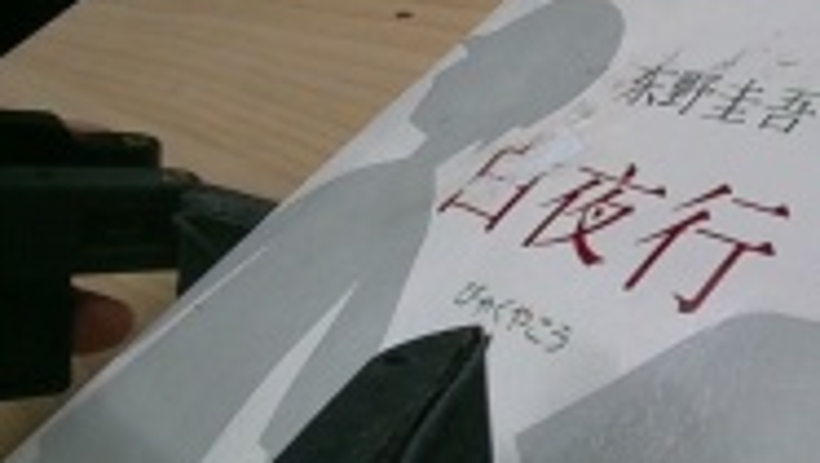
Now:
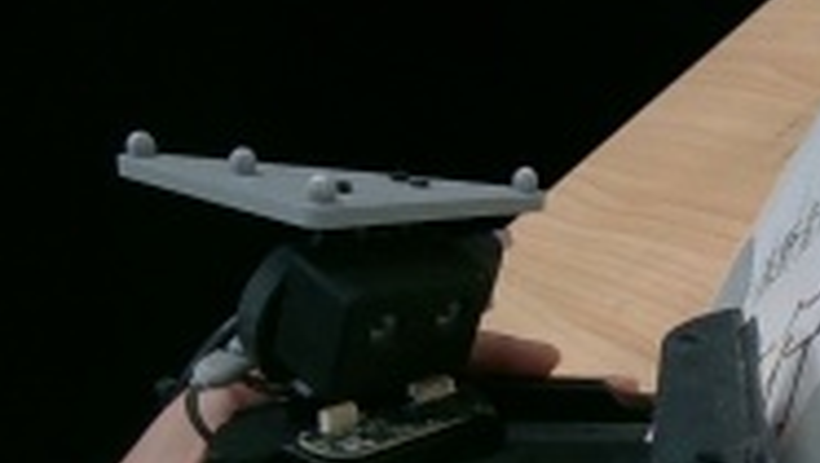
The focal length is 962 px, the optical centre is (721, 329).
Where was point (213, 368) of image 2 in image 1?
out of view
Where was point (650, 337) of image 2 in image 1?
[204, 118]
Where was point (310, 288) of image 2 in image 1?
moved
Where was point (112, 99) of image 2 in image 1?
out of view
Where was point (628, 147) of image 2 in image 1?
out of view
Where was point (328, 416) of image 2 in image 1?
out of view
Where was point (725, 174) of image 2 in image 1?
out of view
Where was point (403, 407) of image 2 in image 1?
out of view
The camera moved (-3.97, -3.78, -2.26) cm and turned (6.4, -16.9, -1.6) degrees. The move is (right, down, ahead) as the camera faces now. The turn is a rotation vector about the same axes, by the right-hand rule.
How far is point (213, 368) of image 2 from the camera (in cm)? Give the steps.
In image 1: out of view, so can't triangulate
Depth ≈ 20.9 cm
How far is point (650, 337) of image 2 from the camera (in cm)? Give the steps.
In image 1: (204, 118)
Lens distortion: small
With the camera's turn undone = (204, 118) rotated by (-6.4, 16.9, 1.6) degrees = (537, 235)
Parallax in x = 537 − 650 = -113 px
Pixels from centre = 537 − 721 = -184 px
Depth = (focal length × move right − pixels from centre × move ahead) / parallax = (962 × (-3.97) − (-184) × (-2.26)) / (-113) = (-3819.14 − 415.84) / (-113) = -4234.98 / (-113) = 37.5 cm
